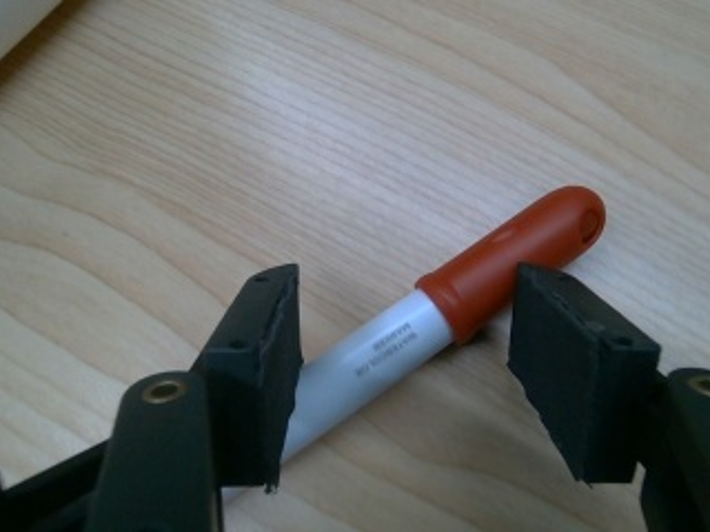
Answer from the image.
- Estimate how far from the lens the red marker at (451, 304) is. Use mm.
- Around 91mm.
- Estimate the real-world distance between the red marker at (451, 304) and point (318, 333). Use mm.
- Around 41mm.
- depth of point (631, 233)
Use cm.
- Around 12.1cm.
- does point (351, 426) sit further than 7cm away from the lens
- Yes.
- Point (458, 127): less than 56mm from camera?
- No.
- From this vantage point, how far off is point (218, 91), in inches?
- Around 5.7in.
